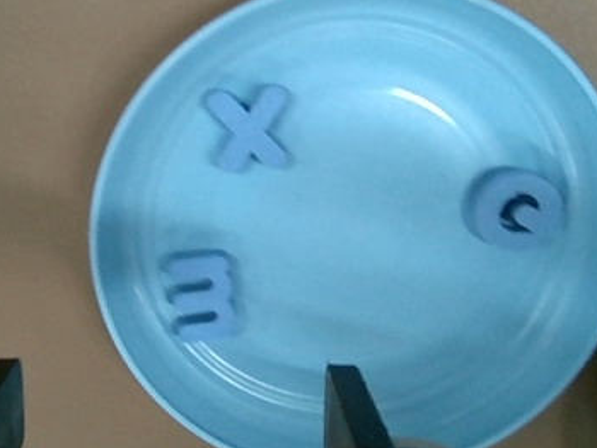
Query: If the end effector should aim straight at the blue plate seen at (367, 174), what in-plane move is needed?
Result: Approximately 7.0 cm right and 4.7 cm up.
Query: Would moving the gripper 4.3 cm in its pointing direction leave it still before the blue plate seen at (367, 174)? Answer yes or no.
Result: Yes.
